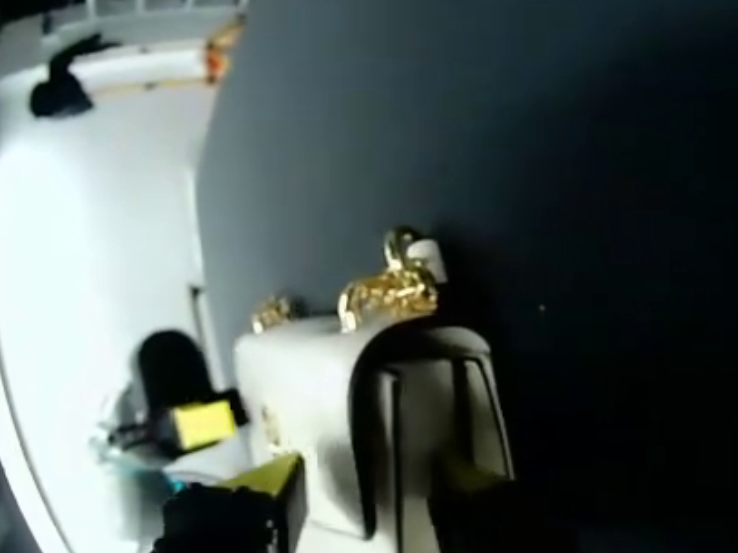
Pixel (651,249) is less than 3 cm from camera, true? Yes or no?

No.

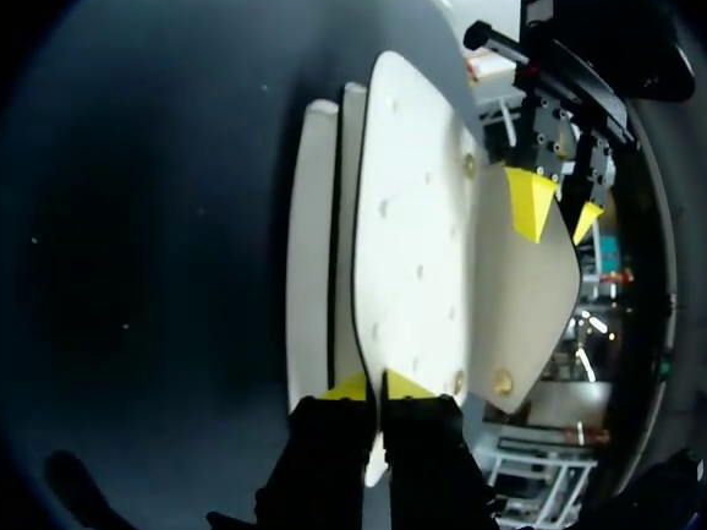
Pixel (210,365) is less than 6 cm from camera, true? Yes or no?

No.

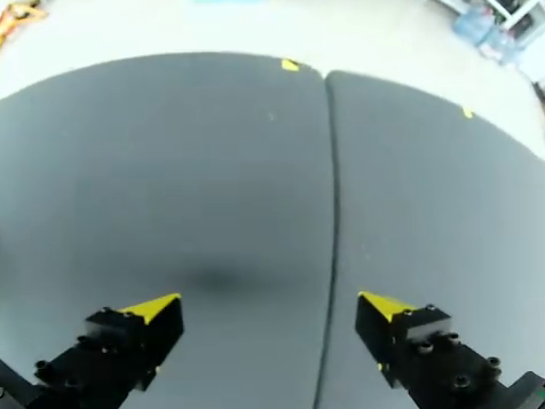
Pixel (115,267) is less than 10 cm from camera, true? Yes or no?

No.

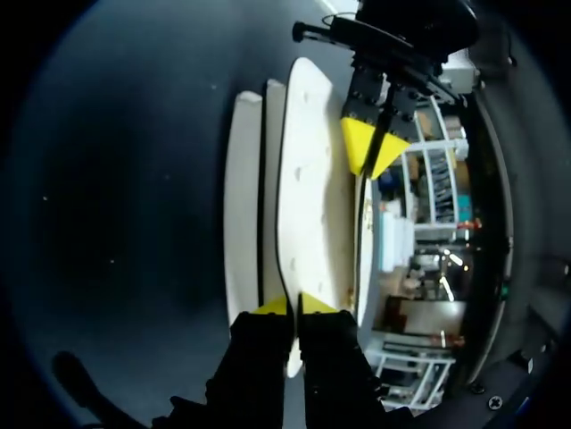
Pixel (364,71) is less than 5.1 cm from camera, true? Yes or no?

No.

